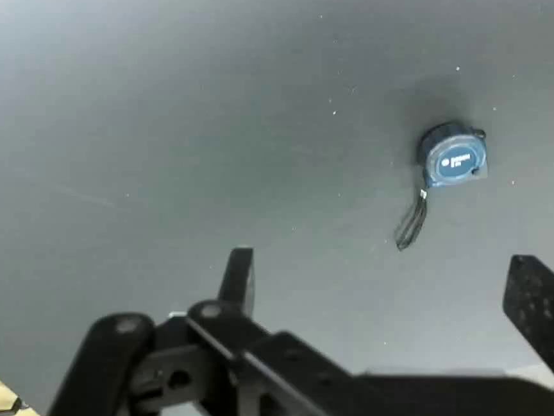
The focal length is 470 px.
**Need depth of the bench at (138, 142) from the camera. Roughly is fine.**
49 centimeters

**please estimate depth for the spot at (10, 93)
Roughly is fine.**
46 centimeters

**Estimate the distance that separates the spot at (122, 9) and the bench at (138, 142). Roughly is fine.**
13 centimeters

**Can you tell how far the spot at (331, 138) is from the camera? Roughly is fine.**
48 centimeters

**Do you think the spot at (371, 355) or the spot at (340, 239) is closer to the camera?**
the spot at (340, 239)

